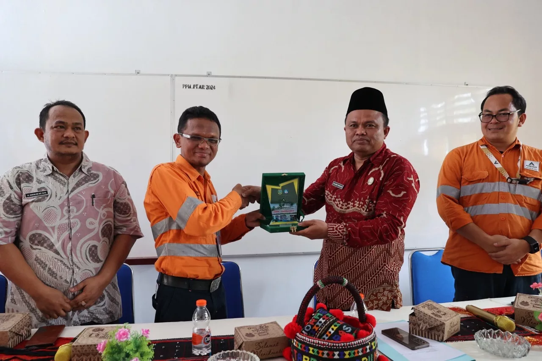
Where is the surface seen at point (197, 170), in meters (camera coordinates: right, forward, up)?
(-0.46, 2.27, 0.06)

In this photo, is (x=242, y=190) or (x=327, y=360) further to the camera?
(x=242, y=190)

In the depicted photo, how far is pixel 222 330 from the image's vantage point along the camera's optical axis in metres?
1.81

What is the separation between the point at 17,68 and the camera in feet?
10.9

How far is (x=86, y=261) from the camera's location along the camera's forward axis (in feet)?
6.91

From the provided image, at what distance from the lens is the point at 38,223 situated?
2.06m

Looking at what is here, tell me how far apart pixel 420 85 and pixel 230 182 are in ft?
7.68

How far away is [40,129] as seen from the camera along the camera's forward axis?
2.21 meters

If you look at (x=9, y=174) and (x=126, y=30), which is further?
(x=126, y=30)

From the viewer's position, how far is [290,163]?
12.3ft

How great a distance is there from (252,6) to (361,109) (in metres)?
2.06

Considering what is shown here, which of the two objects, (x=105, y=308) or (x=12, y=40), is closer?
(x=105, y=308)

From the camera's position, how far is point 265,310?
3.72m

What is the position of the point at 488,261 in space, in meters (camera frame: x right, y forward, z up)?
(1.53, 2.53, -0.57)

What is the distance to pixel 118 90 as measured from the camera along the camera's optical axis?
3432 mm

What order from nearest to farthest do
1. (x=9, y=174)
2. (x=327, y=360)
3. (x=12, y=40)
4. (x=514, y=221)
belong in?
(x=327, y=360) < (x=9, y=174) < (x=514, y=221) < (x=12, y=40)

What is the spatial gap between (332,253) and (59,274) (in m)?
1.60

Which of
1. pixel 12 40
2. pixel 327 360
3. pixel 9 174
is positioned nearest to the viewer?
pixel 327 360

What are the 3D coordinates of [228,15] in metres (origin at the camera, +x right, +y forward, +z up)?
(-0.43, 3.60, 1.65)

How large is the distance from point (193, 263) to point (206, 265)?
7 centimetres

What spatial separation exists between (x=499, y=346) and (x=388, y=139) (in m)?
2.65

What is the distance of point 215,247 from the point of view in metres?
2.16

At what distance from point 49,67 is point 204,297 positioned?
9.00 ft
